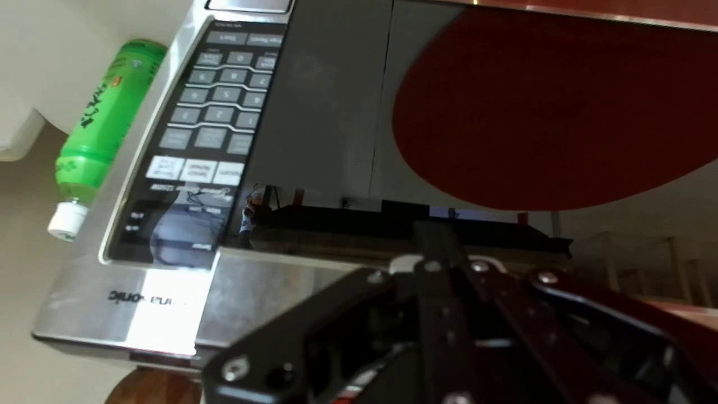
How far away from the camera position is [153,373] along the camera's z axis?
22.1cm

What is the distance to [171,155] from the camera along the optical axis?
0.789ft

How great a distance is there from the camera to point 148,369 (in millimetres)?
211

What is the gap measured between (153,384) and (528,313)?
0.685ft

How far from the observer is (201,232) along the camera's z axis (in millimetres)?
213

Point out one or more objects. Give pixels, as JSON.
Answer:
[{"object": "door", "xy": [314, 128]}]

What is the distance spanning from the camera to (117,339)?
18.5 cm

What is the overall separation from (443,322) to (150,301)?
156 millimetres

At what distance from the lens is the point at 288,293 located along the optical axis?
17.5cm

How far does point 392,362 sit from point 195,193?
171mm

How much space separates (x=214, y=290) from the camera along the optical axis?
0.175 metres

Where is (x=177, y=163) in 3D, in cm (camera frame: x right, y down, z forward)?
(-10.5, -2.3, 23.7)

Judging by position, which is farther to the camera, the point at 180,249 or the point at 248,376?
the point at 180,249

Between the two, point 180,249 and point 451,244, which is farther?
point 180,249

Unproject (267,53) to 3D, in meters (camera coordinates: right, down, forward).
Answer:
(-0.063, -0.102, 0.282)

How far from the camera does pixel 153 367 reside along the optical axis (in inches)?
8.09

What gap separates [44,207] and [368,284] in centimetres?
86.8

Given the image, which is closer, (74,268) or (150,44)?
(74,268)
